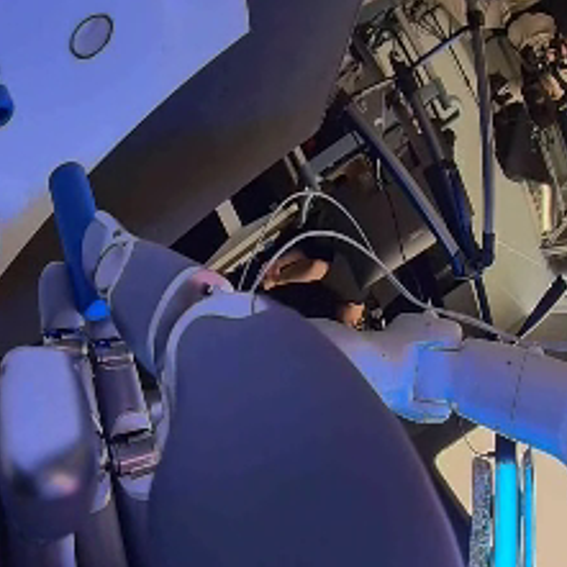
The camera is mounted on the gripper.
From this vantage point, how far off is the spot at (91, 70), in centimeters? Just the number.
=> 15.4
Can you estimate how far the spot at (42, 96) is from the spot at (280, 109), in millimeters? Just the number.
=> 333
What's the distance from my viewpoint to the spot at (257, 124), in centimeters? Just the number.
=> 43.0
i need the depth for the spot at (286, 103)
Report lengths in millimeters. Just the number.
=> 429
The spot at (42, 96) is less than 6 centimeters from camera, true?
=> No
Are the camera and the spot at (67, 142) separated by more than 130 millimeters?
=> Yes
